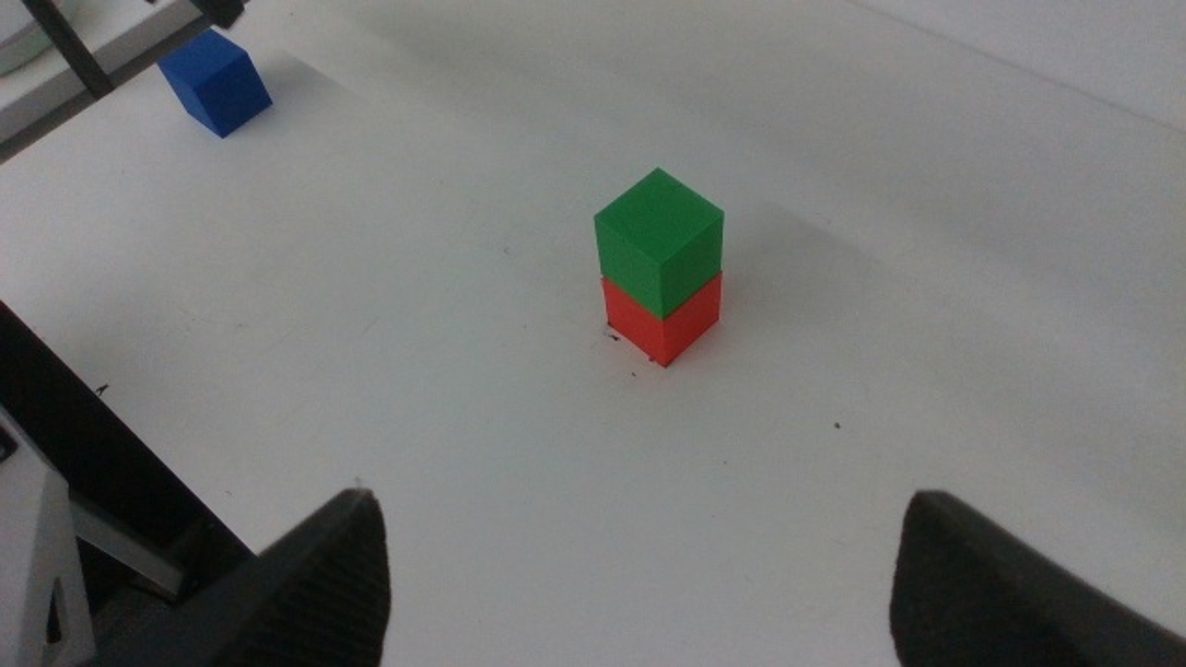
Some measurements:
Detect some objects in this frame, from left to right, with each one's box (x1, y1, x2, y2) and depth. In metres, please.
- blue cube: [158, 30, 272, 137], 0.625 m
- green cube: [595, 169, 725, 319], 0.430 m
- red cube: [602, 272, 723, 367], 0.480 m

